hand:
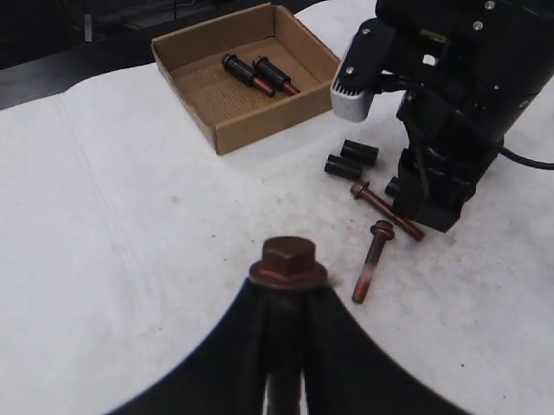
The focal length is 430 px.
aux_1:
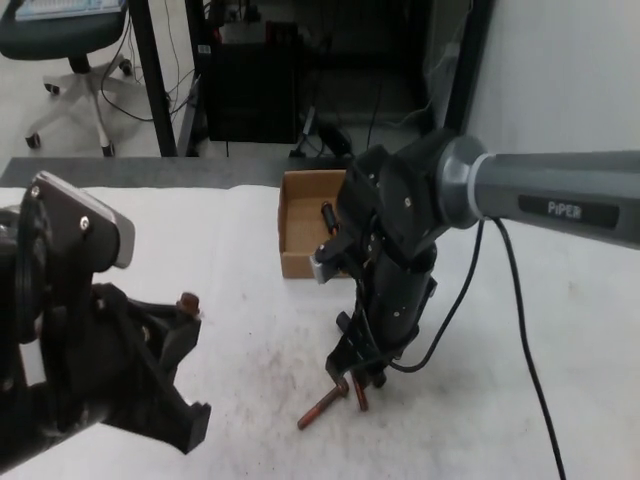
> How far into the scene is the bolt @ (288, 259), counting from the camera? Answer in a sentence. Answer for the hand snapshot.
Measured from the camera, the bolt @ (288, 259) is 10.2 cm away.
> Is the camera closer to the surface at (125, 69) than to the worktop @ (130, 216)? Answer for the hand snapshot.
No
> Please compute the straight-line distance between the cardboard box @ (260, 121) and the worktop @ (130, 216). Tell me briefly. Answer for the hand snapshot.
Straight-line distance, the cardboard box @ (260, 121) to the worktop @ (130, 216): 14.7 cm.
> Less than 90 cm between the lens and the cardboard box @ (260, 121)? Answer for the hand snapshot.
Yes
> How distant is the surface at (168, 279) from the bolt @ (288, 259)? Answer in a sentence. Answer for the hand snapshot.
The 3D distance between the bolt @ (288, 259) and the surface at (168, 279) comes to 26.1 cm.
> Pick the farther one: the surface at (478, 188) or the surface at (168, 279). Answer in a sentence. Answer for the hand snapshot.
Given the surface at (478, 188) and the surface at (168, 279), the farther one from the lens is the surface at (478, 188).
